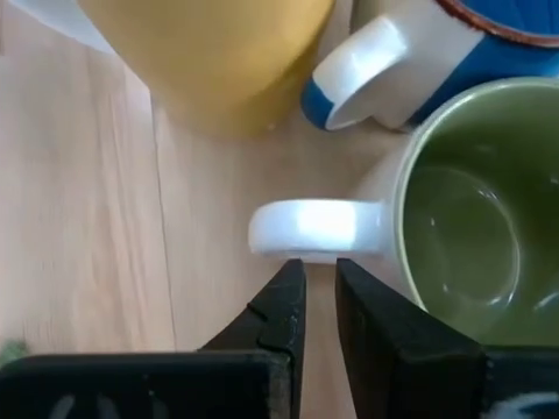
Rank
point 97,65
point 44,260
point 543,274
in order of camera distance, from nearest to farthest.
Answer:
point 543,274 < point 44,260 < point 97,65

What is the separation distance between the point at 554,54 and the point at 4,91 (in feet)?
0.96

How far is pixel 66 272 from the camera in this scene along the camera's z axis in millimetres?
226

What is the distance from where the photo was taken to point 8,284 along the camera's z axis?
22.4cm

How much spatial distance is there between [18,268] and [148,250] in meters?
0.08

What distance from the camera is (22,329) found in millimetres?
219

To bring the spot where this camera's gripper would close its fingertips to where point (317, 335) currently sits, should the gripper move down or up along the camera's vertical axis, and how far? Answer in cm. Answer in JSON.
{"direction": "down", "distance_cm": 5.6}

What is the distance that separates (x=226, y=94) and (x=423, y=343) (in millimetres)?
110

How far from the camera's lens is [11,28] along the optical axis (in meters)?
0.25

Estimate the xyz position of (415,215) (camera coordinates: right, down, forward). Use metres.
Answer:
(0.076, 0.004, 0.210)

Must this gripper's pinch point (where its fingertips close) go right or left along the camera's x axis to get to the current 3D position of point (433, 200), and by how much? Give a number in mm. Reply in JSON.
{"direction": "right", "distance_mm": 74}

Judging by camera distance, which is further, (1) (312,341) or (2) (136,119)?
(2) (136,119)

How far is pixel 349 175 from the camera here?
0.24 meters

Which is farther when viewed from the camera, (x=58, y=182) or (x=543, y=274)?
(x=58, y=182)

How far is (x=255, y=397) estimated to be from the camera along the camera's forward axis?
0.04 metres

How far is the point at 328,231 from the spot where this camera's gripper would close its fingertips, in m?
0.02

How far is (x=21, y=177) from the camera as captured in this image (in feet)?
0.77

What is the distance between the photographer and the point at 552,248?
17.7 cm

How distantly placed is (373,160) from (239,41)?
153 mm

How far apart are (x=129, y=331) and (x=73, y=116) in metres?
0.14

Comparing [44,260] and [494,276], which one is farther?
[44,260]

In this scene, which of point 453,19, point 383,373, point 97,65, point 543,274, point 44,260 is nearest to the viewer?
point 383,373

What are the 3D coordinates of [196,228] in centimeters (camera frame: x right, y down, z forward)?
(-5.1, 1.2, 23.3)

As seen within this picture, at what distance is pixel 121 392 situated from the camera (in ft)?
0.12

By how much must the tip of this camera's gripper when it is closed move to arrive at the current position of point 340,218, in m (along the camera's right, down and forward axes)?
(0.007, -0.016, 0.011)

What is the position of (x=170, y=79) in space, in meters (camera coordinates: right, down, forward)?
(-0.038, -0.045, 0.133)

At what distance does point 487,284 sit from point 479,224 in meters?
0.03
